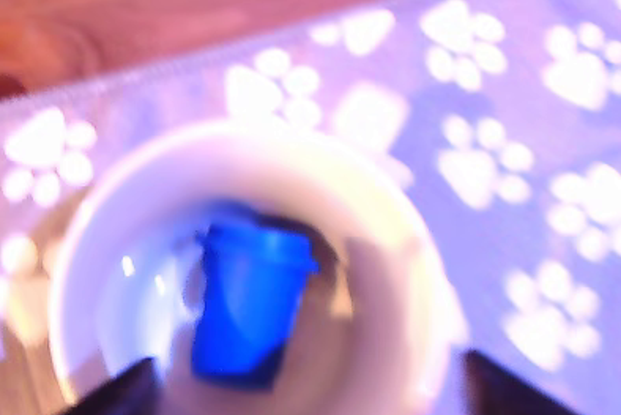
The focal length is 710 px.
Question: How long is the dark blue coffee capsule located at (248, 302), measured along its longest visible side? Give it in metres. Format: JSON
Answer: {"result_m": 0.046}

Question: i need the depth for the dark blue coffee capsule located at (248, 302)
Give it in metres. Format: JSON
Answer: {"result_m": 0.193}

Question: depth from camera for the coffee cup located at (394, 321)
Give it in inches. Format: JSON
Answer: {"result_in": 6.4}

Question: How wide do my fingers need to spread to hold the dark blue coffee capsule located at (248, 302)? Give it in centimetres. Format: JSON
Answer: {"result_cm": 2.6}

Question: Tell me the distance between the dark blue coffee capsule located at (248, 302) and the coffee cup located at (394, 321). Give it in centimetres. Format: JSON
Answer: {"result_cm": 4.6}

